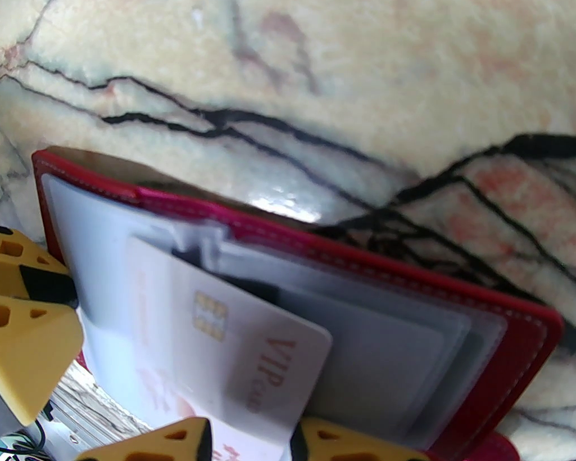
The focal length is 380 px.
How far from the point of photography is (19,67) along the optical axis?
0.096 metres

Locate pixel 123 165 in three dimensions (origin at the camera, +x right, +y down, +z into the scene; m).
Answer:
(-0.043, -0.017, 0.091)

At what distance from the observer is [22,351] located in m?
0.079

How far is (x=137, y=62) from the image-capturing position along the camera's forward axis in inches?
3.02

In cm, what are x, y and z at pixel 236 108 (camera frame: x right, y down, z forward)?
(-1.0, -2.4, 7.2)

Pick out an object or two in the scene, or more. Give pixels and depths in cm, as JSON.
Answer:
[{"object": "white credit card", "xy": [245, 357], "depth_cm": 8.6}]

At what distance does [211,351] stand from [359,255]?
0.046 meters

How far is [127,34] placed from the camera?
7.5cm

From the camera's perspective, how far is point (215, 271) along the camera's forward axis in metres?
0.082

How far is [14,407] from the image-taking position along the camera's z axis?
78 millimetres

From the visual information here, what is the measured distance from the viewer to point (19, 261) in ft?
0.350

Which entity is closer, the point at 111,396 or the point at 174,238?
the point at 174,238

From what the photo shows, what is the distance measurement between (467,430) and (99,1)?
14.1cm

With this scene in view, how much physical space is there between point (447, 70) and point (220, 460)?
131 mm

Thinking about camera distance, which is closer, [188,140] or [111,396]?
[188,140]

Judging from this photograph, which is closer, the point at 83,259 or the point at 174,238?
the point at 174,238

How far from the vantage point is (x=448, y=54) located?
52 millimetres

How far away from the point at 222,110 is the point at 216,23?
0.018 meters
